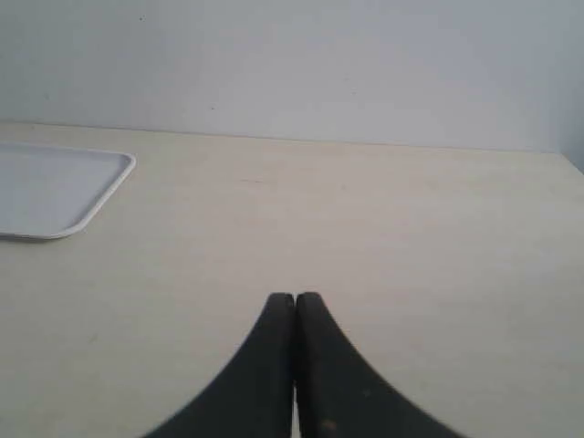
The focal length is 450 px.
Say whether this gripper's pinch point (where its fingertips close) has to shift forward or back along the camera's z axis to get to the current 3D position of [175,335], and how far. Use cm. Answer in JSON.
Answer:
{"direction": "forward", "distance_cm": 24.1}

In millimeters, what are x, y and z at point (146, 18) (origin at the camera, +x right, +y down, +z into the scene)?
(-192, -243, 604)

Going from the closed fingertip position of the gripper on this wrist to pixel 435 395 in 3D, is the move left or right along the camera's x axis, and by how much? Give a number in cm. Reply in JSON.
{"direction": "right", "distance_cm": 10.3}

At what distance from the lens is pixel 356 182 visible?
0.589 metres

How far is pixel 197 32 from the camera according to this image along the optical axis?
61.1 centimetres

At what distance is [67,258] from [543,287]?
0.454 metres

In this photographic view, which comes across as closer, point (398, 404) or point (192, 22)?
point (398, 404)

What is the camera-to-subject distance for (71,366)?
33.3cm

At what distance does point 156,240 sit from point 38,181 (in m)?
0.196

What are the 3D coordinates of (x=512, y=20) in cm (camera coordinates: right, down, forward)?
(28.7, -23.4, 58.7)

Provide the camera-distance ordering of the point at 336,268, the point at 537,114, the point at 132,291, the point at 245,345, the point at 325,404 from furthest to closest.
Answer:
1. the point at 537,114
2. the point at 336,268
3. the point at 132,291
4. the point at 245,345
5. the point at 325,404

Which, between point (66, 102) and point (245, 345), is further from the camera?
point (66, 102)

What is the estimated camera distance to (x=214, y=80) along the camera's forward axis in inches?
25.46

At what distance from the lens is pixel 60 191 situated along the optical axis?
53.0 cm

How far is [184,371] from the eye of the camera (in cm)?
33.4

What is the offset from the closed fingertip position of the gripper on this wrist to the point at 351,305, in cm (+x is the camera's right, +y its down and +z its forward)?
(5.2, 5.8, 27.8)

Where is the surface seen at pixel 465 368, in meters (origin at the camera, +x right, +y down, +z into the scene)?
(0.134, 0.128, 0.349)

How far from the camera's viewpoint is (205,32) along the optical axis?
610mm

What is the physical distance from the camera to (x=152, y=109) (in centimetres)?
67.6

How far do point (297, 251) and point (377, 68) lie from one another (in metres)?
0.311

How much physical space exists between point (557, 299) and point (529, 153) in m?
0.340

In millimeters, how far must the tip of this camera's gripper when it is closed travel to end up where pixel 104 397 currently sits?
255

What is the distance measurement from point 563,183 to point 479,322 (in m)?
0.333

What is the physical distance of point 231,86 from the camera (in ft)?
2.136

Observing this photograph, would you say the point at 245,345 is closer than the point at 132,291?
Yes

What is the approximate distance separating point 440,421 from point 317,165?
14.81 inches

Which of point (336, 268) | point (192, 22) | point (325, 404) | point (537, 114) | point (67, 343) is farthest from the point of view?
point (537, 114)
